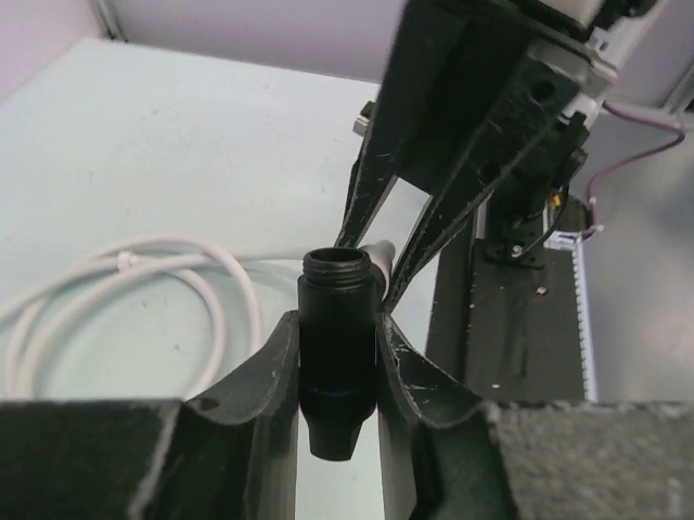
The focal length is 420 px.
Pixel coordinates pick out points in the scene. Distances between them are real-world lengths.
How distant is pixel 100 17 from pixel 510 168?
94.5 centimetres

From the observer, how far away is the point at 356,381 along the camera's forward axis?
12.8cm

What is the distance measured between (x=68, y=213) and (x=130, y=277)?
146 mm

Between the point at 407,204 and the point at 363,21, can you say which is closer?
the point at 407,204

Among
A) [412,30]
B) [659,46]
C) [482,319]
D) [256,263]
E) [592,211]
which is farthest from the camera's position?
[659,46]

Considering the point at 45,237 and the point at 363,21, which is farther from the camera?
the point at 363,21

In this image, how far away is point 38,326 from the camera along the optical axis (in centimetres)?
44.0

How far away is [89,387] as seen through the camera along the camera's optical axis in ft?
1.322

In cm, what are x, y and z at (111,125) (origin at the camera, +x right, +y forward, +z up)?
(-36.3, 63.6, 20.9)

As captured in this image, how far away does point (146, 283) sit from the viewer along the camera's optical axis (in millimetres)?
475

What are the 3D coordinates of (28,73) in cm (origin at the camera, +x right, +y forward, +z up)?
(-53.0, 69.1, 31.3)

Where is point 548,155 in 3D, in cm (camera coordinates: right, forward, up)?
(20.2, 43.1, 11.1)

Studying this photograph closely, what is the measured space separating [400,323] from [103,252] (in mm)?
350

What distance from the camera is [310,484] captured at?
36.1cm

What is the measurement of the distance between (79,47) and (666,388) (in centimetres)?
101.9

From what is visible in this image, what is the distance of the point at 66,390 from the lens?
0.401 m

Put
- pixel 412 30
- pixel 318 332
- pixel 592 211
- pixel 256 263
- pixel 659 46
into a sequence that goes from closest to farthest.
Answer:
pixel 318 332 < pixel 412 30 < pixel 256 263 < pixel 592 211 < pixel 659 46

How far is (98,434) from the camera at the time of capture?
3.6 centimetres

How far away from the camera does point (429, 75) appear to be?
15.6 cm

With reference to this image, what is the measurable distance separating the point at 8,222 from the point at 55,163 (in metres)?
0.111

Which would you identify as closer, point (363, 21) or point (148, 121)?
point (148, 121)

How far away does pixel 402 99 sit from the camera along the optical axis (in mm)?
162

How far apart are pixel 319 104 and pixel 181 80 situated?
242 millimetres
